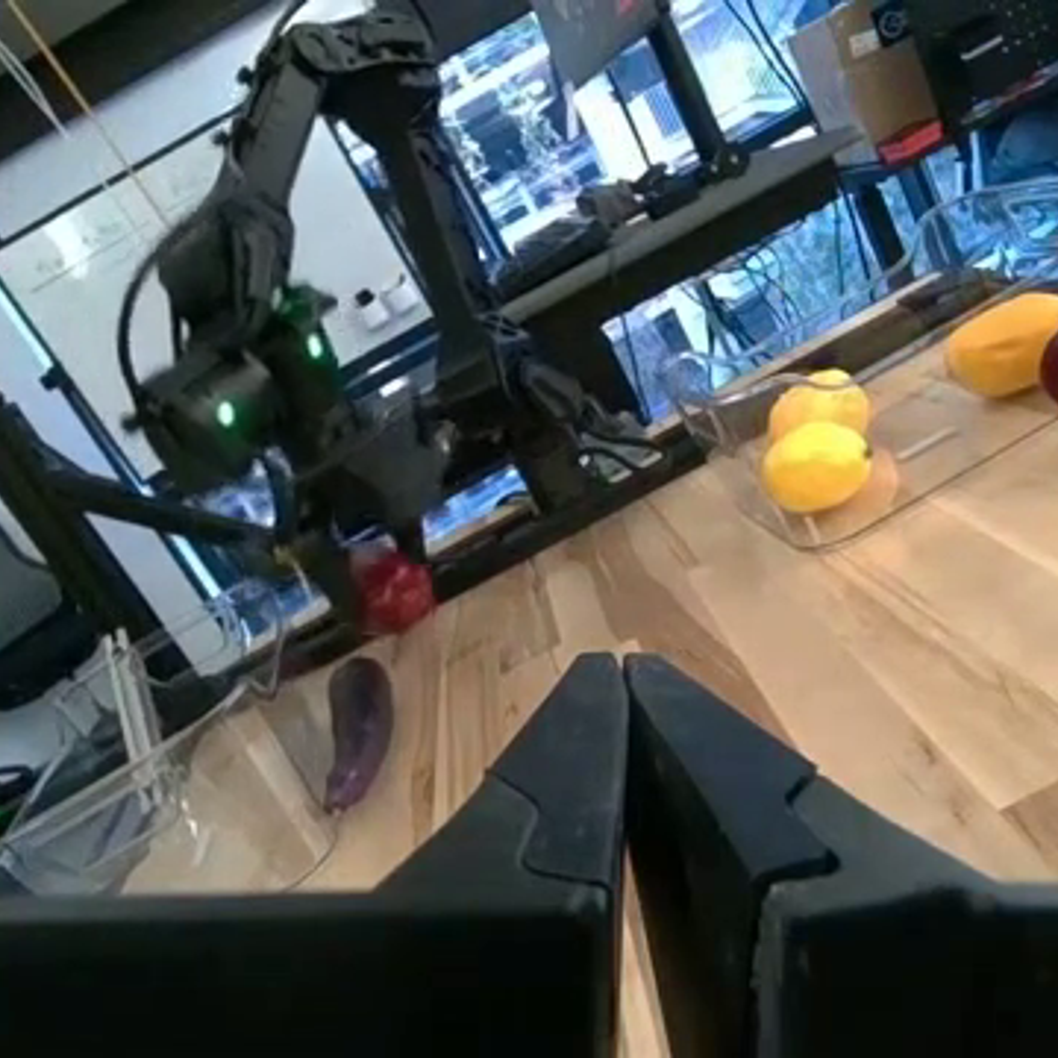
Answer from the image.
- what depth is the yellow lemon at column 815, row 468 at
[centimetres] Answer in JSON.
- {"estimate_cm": 53.7}
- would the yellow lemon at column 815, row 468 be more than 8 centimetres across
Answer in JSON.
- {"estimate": false}
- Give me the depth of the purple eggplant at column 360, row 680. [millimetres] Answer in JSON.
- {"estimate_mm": 641}
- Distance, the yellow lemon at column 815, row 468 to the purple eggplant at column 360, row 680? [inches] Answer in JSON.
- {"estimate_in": 12.8}
